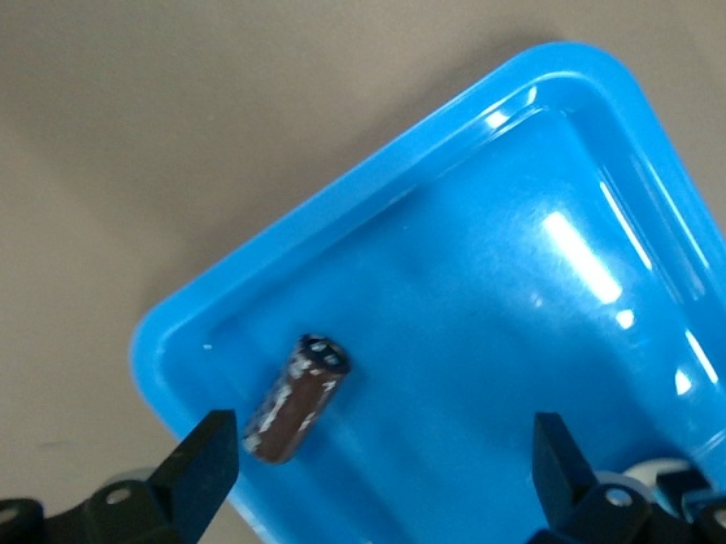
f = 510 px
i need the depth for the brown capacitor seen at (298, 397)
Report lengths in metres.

Around 0.236 m.

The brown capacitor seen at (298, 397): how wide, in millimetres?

Around 26 mm across.

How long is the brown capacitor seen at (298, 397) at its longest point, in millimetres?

Roughly 67 mm at its longest.

